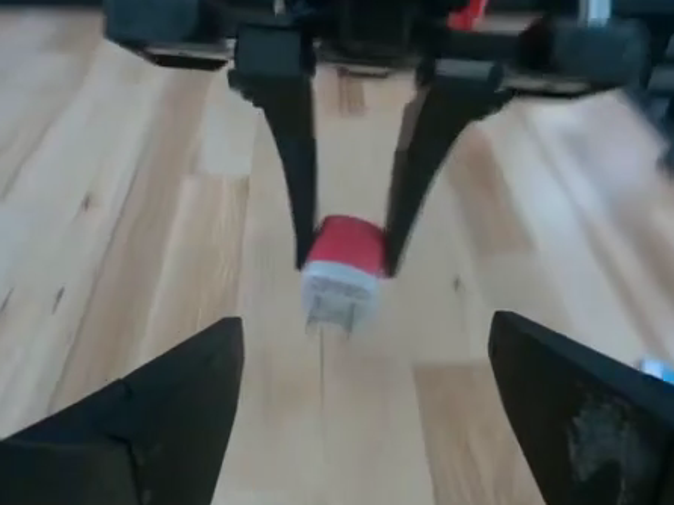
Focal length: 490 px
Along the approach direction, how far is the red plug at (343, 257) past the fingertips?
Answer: Looks like 7.0 cm.
